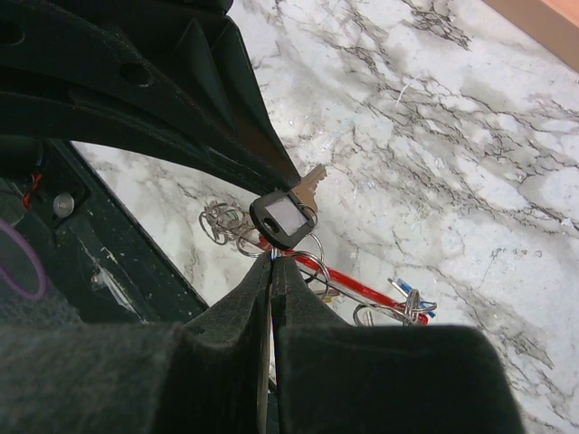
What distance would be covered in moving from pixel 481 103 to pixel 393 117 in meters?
0.084

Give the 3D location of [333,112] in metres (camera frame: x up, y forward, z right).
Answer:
(0.111, 0.372, 0.044)

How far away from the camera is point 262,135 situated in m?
0.159

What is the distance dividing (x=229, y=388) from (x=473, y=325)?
338 millimetres

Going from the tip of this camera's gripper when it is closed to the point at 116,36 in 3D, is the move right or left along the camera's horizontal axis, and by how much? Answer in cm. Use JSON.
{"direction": "left", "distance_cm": 4.5}

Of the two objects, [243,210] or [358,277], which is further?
[243,210]

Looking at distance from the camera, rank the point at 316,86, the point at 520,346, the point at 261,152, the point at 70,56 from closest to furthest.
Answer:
the point at 70,56
the point at 261,152
the point at 520,346
the point at 316,86

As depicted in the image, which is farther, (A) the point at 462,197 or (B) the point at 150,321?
(B) the point at 150,321

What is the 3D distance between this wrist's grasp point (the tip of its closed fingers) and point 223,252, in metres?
0.249

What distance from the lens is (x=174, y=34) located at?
0.451ft

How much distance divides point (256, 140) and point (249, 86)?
0.027 m

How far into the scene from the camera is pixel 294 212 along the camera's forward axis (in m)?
0.156

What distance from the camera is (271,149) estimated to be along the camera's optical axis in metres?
0.158

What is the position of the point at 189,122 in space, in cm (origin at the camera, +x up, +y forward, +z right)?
(3.5, 12.8, -3.7)

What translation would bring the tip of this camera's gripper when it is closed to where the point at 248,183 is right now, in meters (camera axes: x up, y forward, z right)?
(0.034, 0.005, -0.012)

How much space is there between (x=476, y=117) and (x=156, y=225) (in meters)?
0.357

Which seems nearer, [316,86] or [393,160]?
[393,160]

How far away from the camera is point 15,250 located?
0.446 metres

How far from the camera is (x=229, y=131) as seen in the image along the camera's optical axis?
0.140 m

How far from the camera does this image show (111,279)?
414 mm

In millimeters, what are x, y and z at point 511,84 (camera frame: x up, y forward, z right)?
(128, 336, 211)

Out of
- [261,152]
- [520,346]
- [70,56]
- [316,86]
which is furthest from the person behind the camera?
[316,86]

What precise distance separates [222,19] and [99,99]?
0.065 meters

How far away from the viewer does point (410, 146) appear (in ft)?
1.158

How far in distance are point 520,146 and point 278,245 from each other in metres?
0.301

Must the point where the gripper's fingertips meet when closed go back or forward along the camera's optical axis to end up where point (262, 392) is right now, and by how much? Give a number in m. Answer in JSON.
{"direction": "back", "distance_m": 0.082}

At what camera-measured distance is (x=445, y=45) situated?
1.155ft
